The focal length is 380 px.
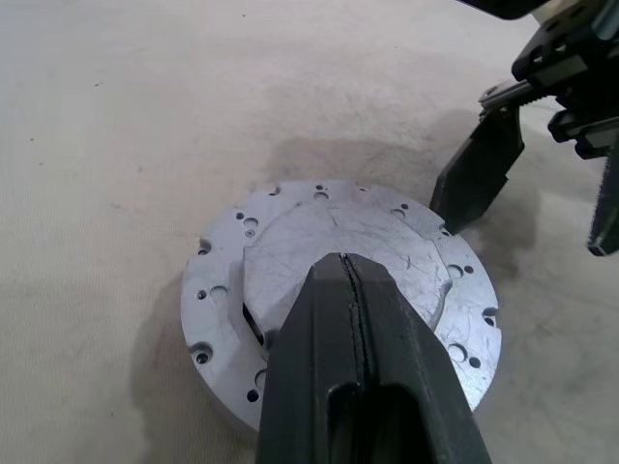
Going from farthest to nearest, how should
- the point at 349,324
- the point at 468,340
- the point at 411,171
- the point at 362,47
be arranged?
1. the point at 362,47
2. the point at 411,171
3. the point at 468,340
4. the point at 349,324

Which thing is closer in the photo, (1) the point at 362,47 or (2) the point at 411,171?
(2) the point at 411,171

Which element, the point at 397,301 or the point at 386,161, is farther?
the point at 386,161

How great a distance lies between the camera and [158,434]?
10.2 centimetres

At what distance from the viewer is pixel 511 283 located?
145 millimetres

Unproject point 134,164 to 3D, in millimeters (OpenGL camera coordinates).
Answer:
(-77, 33, -167)

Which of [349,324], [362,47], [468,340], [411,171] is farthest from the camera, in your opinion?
[362,47]

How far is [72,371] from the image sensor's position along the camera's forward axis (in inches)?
4.33

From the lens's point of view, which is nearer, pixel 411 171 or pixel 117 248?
pixel 117 248

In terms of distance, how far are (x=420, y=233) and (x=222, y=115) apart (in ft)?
0.412

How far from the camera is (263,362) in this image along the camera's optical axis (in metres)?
0.096

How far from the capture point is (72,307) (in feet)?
0.403

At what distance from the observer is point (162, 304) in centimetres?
12.7

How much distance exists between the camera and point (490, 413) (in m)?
0.114

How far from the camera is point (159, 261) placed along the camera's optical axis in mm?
138

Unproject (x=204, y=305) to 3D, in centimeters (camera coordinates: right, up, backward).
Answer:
(-2.9, -1.9, -10.5)

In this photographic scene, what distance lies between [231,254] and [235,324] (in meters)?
0.023

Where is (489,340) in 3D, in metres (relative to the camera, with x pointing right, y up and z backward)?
(0.052, -0.029, -0.107)

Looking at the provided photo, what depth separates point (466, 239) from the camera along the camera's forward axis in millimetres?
157

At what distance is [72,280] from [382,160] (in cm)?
14.4

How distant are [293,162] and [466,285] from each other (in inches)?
3.98

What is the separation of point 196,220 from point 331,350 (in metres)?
0.106
